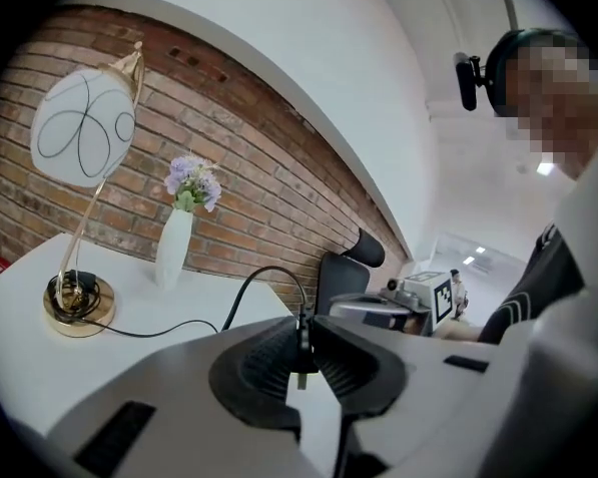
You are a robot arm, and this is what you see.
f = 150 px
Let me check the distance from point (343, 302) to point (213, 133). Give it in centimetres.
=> 55
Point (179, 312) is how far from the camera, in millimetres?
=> 281
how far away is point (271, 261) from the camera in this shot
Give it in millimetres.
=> 658
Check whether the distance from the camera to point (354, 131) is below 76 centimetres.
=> yes
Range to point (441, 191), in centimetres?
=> 208
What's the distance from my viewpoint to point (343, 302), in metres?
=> 0.18
